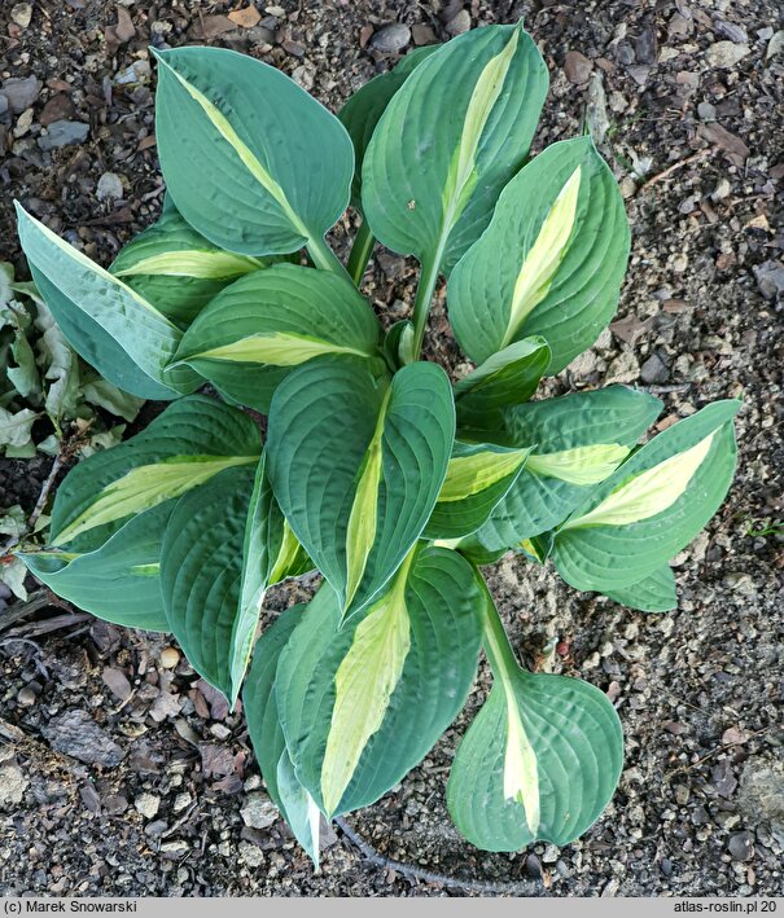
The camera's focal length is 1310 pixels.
**Can I get the width of the hosta leaf at [377, 680]?**
approx. 89 millimetres

**Not the length, the width: how wide is the green foliage clump at [376, 427]?**
approx. 401 millimetres

**Hey, how wide's the dry twig at [433, 875]?**
approx. 7 millimetres

**To grasp the gray stone at [82, 739], what opening width is needed?**
approx. 27 millimetres

